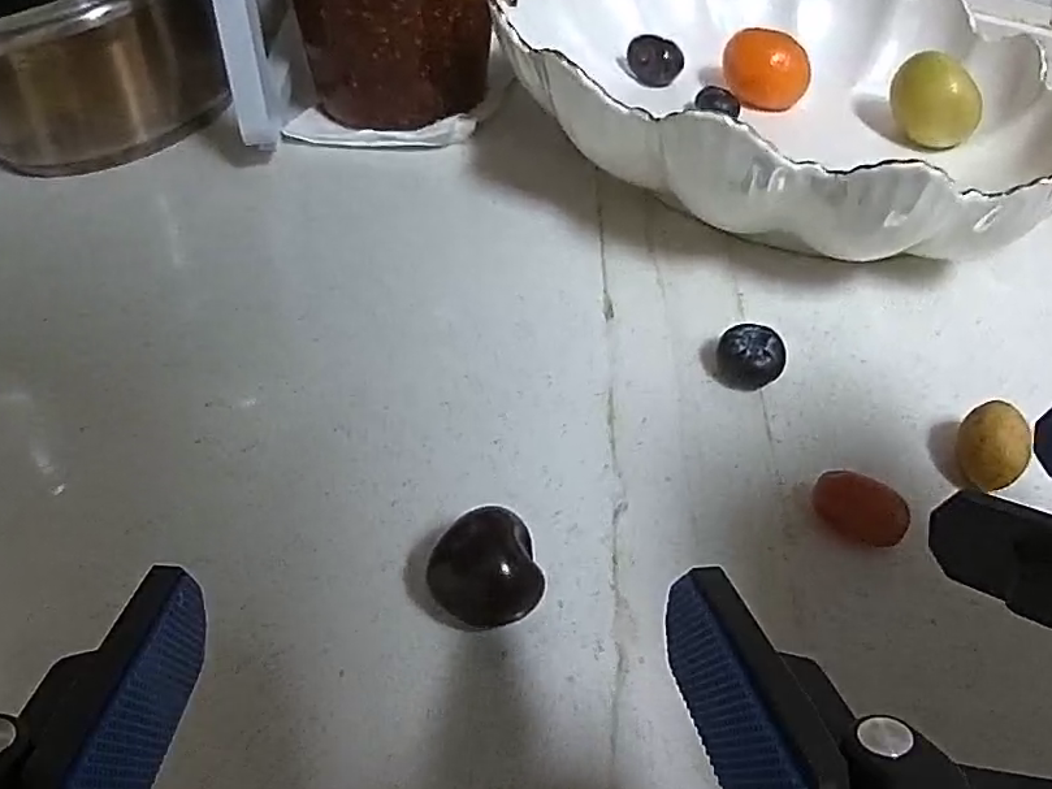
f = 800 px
> Hey, how wide's the dark fruit at (x=483, y=575) (m)? Return JSON.
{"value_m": 0.025}
> Now determine: the blueberry at (x=750, y=351) or the dark fruit at (x=483, y=575), which is farther from the camera? Return JSON.
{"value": "blueberry"}
> Distance from the yellow fruit at (x=996, y=446) to the blueberry at (x=750, y=351) (m)? Return JSON.
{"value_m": 0.084}
